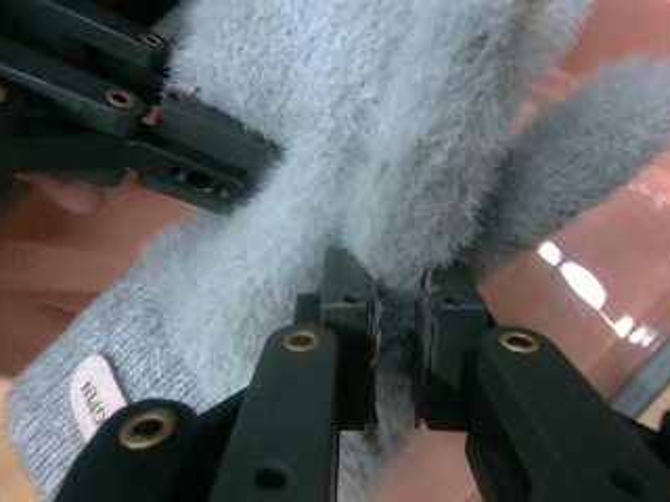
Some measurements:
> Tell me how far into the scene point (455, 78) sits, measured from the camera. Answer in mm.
approx. 76 mm
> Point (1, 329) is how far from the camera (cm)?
approx. 17.2 cm
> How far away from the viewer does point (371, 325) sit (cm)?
approx. 8.0 cm
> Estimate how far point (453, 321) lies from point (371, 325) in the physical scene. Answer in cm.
approx. 1.4 cm
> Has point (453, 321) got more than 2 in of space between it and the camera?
yep
